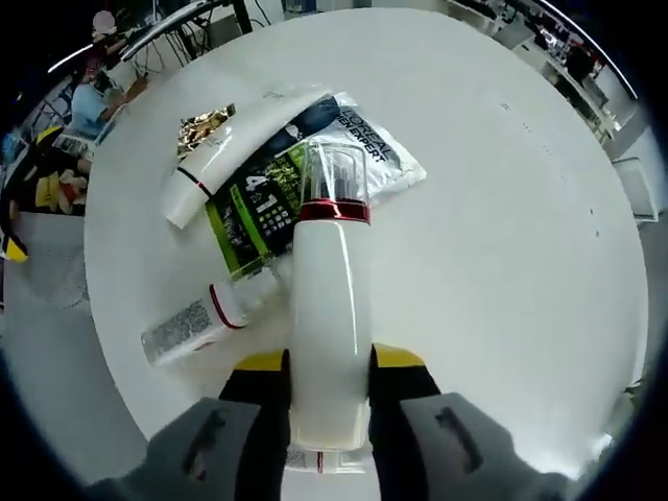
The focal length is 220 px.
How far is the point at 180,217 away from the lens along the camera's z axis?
12.9cm

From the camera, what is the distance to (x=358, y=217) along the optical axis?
0.344 feet

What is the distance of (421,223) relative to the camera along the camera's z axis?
14.1cm

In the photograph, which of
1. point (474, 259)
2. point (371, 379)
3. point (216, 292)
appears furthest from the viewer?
point (474, 259)

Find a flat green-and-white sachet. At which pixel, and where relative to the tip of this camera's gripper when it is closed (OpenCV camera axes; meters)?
[273, 198], offset (-0.051, -0.092, 0.020)

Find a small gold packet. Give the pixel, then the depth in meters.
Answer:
[204,122], 0.170 meters

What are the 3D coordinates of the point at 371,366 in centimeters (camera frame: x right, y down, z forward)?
(1.9, 5.3, 9.0)

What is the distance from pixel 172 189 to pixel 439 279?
0.649 ft

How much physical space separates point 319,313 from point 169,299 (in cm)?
13.2

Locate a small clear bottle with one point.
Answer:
(204, 318)

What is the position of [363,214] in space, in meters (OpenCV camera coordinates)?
(0.016, -0.018, 0.106)

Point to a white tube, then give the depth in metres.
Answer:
[236,151], 0.142 metres

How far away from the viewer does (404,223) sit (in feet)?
0.465

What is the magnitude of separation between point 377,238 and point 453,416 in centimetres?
11.2

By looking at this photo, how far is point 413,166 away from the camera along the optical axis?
153mm

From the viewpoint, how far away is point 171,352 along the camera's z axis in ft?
0.325

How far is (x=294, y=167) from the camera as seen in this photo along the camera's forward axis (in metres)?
0.153

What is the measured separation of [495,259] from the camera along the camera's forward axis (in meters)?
0.131

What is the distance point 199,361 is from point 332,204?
143 millimetres

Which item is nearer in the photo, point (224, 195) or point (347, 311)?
point (347, 311)

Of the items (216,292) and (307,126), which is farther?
(307,126)
